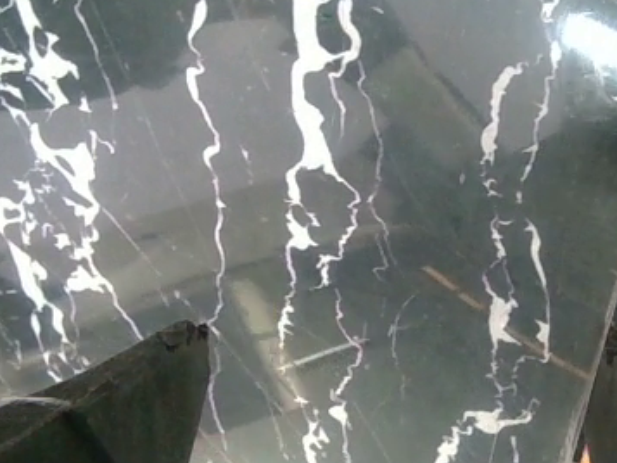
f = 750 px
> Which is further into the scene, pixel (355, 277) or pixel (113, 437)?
pixel (355, 277)
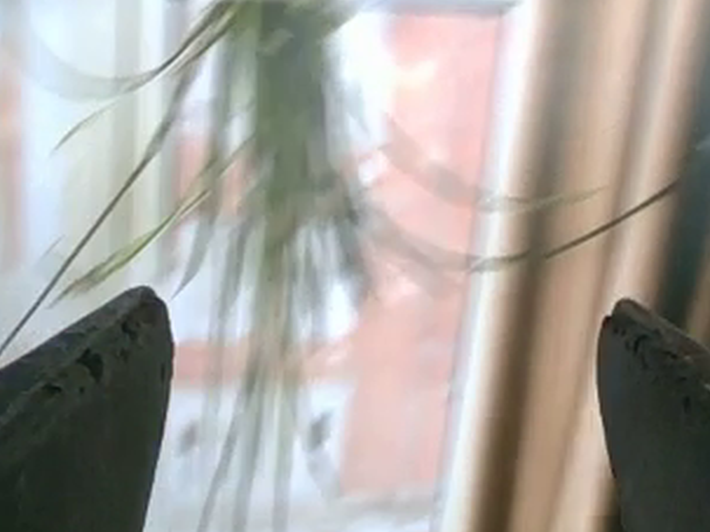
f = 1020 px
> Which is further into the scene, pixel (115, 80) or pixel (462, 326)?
pixel (462, 326)
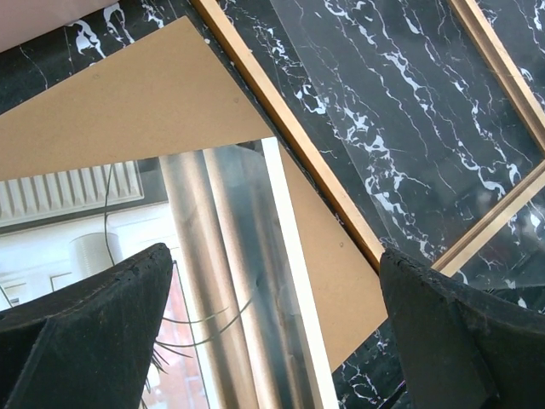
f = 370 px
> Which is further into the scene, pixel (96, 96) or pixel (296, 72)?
pixel (296, 72)
